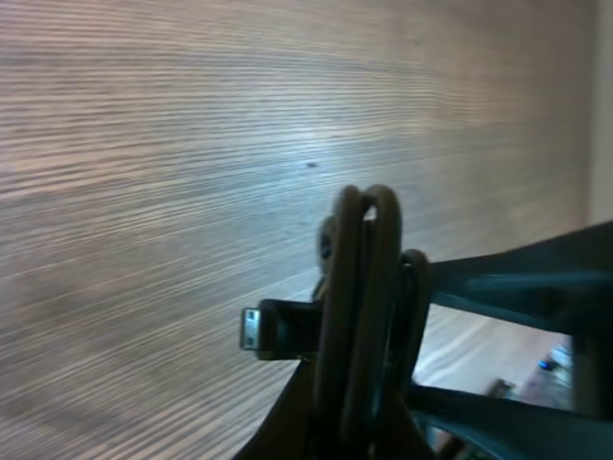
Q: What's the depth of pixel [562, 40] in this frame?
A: 54.7 cm
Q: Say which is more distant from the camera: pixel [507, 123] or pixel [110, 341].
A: pixel [507, 123]
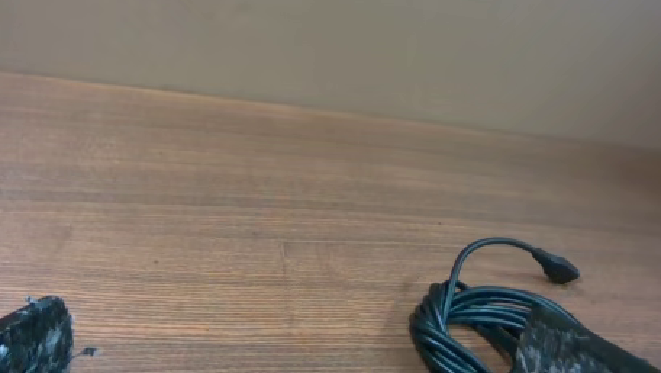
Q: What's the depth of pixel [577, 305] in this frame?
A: 41.2 cm
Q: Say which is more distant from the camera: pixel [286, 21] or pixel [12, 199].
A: pixel [286, 21]
